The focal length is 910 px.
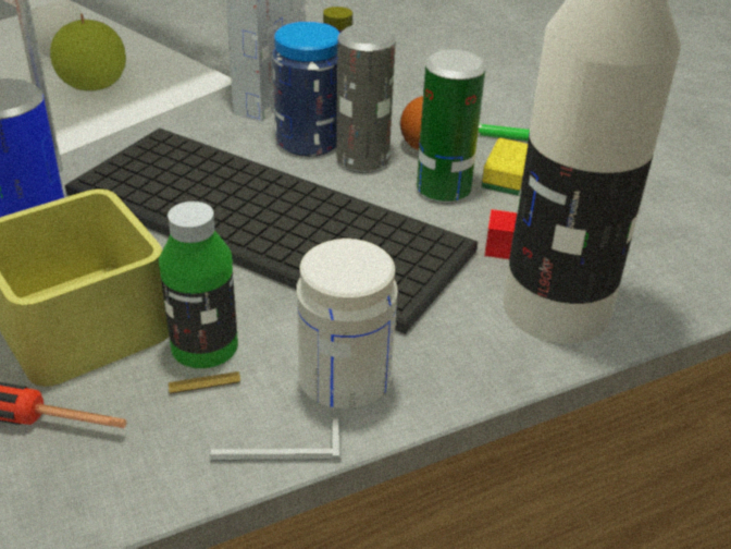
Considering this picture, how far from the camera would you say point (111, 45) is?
94.6cm

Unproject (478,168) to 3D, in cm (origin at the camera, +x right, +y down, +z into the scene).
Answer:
(11.3, -10.6, 90.9)

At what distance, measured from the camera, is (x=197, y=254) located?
618 millimetres

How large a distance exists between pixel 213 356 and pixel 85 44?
1.417 feet

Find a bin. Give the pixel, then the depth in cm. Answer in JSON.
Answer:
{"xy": [81, 310], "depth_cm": 63.3}

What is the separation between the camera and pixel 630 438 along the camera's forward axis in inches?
63.48

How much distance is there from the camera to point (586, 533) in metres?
1.450

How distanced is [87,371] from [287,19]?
1.508ft

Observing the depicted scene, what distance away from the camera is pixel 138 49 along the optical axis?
1067 mm

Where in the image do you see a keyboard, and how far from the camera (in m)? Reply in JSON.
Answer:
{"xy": [275, 215], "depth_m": 0.803}

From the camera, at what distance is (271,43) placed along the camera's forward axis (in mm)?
937

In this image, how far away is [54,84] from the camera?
991 mm

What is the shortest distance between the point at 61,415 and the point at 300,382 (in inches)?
6.42

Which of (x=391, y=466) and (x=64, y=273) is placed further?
(x=64, y=273)

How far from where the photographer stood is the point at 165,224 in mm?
793

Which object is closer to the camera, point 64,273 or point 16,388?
point 16,388

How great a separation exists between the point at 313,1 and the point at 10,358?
0.736m

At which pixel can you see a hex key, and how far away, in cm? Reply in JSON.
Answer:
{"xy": [287, 453], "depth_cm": 60.2}

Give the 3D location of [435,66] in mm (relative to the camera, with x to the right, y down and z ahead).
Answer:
(60, -178, 781)

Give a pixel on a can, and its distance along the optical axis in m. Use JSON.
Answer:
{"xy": [10, 146], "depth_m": 0.735}
